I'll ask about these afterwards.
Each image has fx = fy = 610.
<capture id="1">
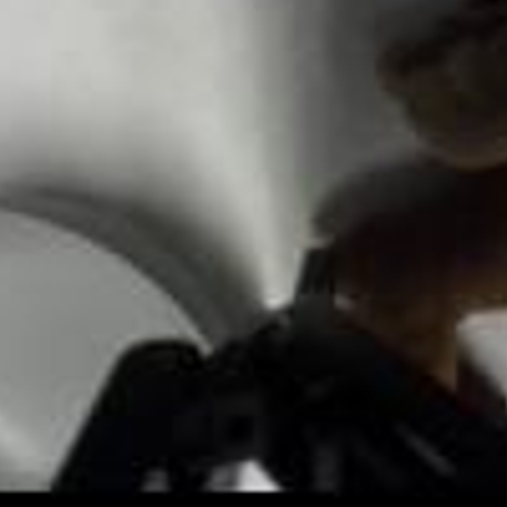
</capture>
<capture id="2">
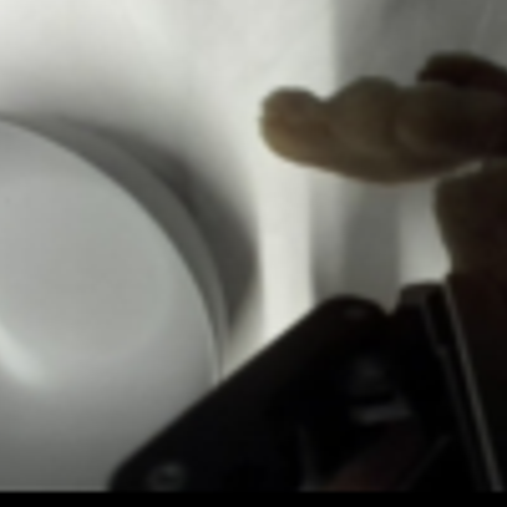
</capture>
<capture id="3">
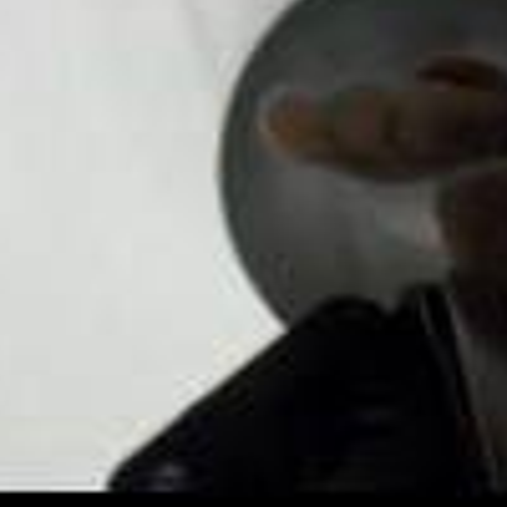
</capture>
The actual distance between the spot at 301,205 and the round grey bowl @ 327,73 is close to 0.060 metres.
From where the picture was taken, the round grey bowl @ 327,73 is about 0.257 metres away.
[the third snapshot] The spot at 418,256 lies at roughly 0.286 metres from the camera.
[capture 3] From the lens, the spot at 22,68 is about 0.314 metres away.
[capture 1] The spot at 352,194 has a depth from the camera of 0.244 metres.
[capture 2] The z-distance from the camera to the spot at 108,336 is 0.305 metres.
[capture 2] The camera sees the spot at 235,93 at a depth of 0.246 metres.
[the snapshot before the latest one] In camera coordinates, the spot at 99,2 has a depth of 0.247 metres.
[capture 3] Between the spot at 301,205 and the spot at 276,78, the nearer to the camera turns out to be the spot at 276,78.
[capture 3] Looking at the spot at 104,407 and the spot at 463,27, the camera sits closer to the spot at 463,27.
